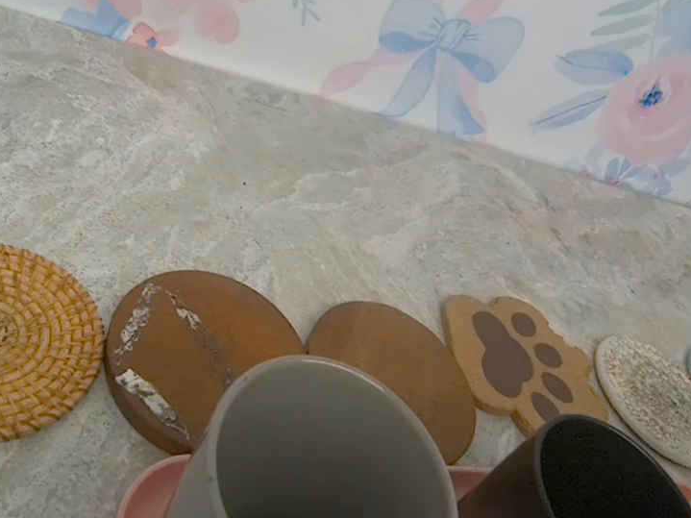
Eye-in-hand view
Query: Compute the depth of the spot at pixel (137, 82) in camera coordinates.
Result: 47.8 cm.
Query: Compute the depth of the spot at pixel (327, 72) in camera coordinates.
Result: 61.0 cm.
Query: Compute the depth of the spot at pixel (415, 119) in camera coordinates.
Result: 67.2 cm.
Query: Compute the depth of the spot at pixel (649, 335) in camera coordinates.
Result: 56.1 cm.
